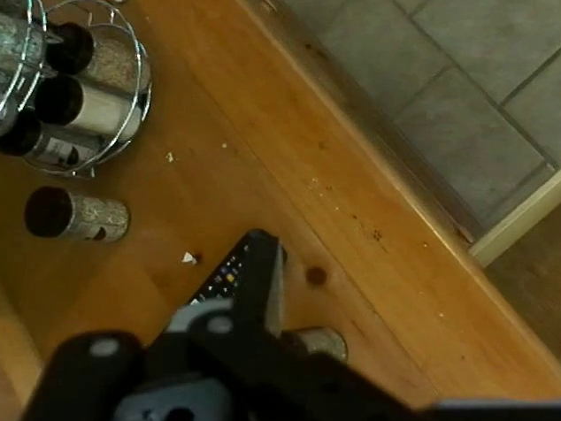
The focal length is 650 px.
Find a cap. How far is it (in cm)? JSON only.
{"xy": [47, 203], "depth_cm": 55.9}
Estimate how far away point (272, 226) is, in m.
0.571
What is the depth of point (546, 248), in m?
0.725
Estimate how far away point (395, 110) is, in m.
1.465
